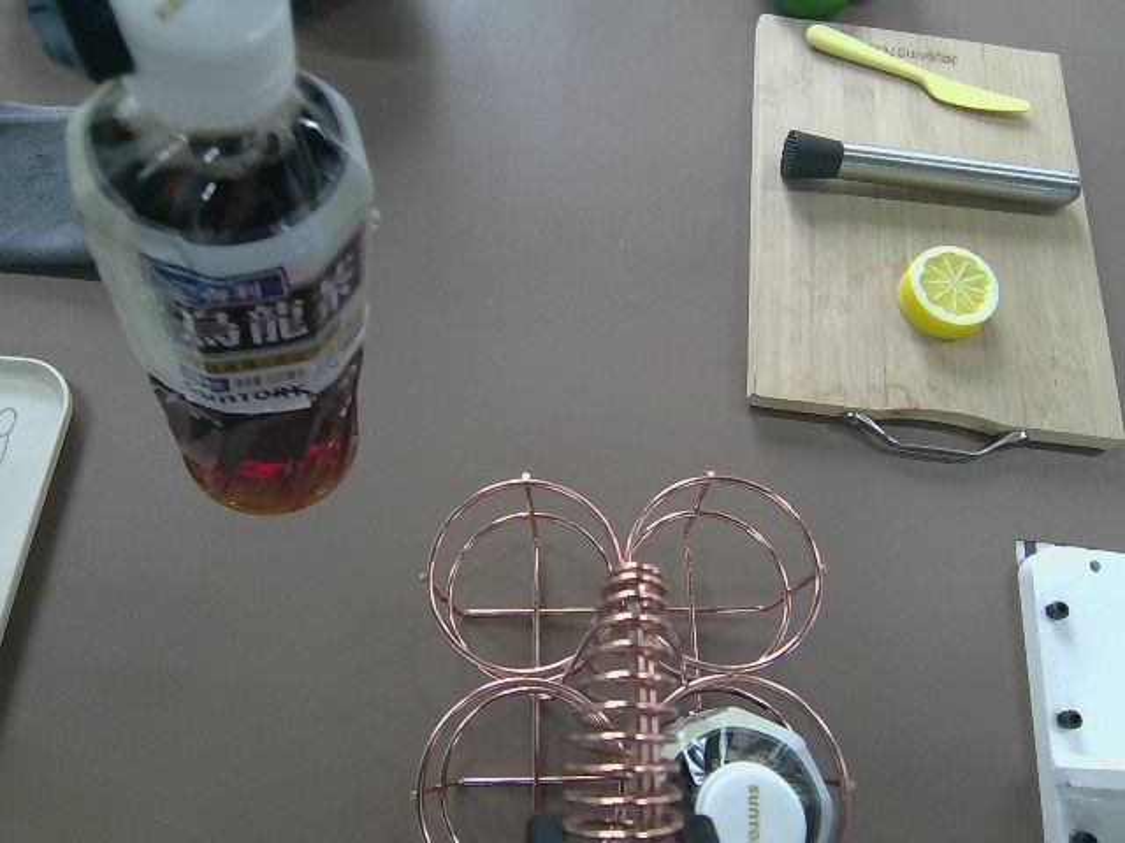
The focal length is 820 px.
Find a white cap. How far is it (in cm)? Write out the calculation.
Position in the image: (213, 60)
Edges: (134, 64), (294, 64)
Size in pixels = 294 - 134 = 160 px
Physical size: about 2.8 cm
Depth = focal length * physical size / size in pixels = 820 * 2.8 / 160 = 14.3 cm
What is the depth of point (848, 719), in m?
0.451
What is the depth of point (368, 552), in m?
0.471
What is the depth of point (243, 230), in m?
0.167
